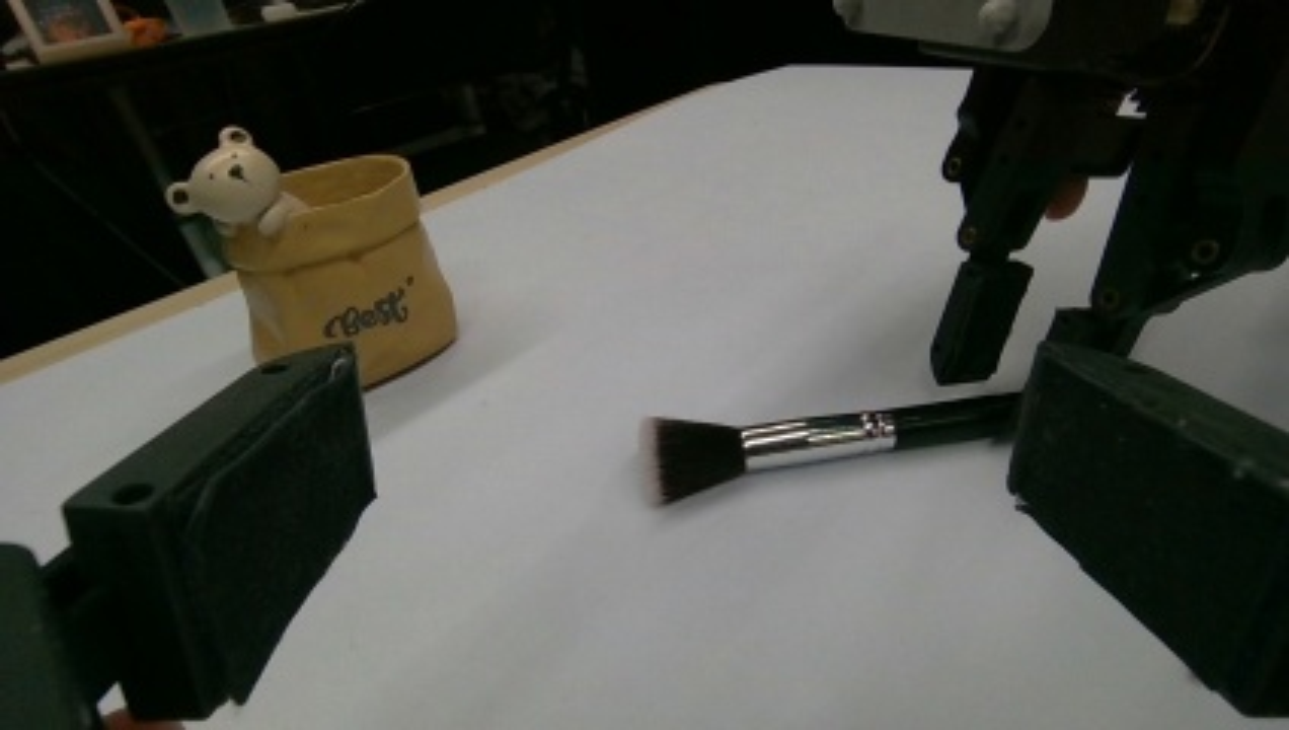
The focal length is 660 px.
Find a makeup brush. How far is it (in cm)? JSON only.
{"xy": [703, 454], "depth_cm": 20.1}
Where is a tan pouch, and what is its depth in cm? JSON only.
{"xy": [342, 281], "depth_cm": 24.9}
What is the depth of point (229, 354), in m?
0.32
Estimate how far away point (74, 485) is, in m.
0.25
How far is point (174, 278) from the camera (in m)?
1.56
